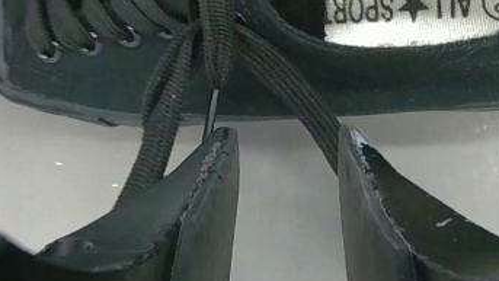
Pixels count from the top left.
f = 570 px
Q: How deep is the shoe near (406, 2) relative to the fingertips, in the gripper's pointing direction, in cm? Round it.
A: 6
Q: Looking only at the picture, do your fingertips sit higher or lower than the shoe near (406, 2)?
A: lower
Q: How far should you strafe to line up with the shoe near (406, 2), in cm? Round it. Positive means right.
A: 4
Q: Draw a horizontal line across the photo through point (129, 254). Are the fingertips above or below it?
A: above
